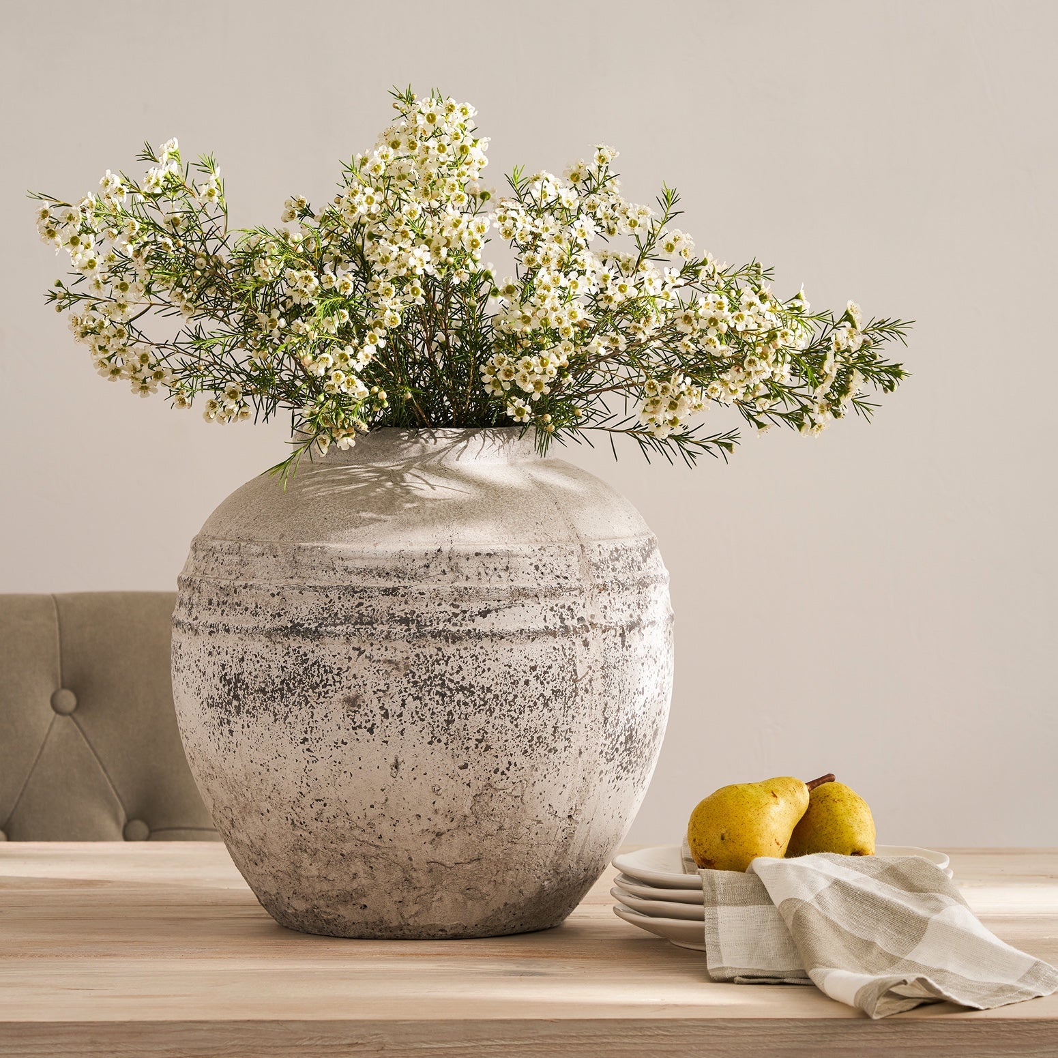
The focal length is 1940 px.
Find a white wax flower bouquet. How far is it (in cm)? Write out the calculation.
Location: (445, 312)
Edge pixels: (44, 236), (902, 370)
Size in the image = √((902 − 44)² + (370 − 236)²) = 868 px
Physical size ≈ 56.1 cm
Distance = focal length × physical size ÷ size in the image = 1940 × 56.1 ÷ 868 = 125.4 cm
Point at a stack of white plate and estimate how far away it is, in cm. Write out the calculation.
Location: (681, 890)
Edge pixels: (617, 900), (947, 858)
Size in the image = √((947 − 617)² + (900 − 858)²) = 333 px
Physical size ≈ 21.9 cm
Distance = focal length × physical size ÷ size in the image = 1940 × 21.9 ÷ 333 = 127.6 cm
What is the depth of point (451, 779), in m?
1.217
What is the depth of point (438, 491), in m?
1.254
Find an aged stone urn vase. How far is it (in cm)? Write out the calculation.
Location: (422, 683)
Edge pixels: (342, 932), (503, 433)
Size in the image = √((503 − 342)² + (932 − 433)²) = 524 px
Physical size ≈ 33.4 cm
Distance = focal length × physical size ÷ size in the image = 1940 × 33.4 ÷ 524 = 123.7 cm
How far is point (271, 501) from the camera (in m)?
1.262
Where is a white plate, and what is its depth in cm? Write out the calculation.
Location: (674, 877)
Edge pixels: (617, 868), (944, 855)
Size in the image = √((944 − 617)² + (868 − 855)²) = 327 px
Physical size ≈ 22.4 cm
Distance = focal length × physical size ÷ size in the image = 1940 × 22.4 ÷ 327 = 132.9 cm
